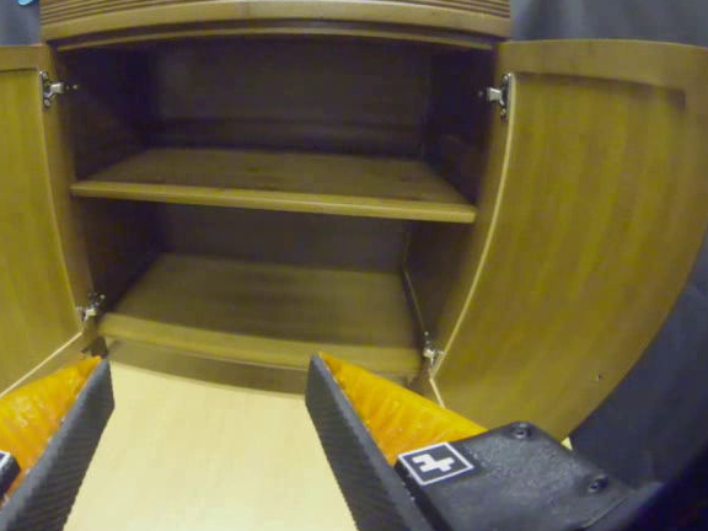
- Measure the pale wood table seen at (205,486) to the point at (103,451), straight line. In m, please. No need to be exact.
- 0.16 m
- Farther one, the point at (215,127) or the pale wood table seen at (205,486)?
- The point at (215,127)
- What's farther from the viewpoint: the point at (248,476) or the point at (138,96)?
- The point at (138,96)
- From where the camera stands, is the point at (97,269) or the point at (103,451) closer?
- The point at (103,451)
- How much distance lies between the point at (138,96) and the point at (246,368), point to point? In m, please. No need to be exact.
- 0.63 m
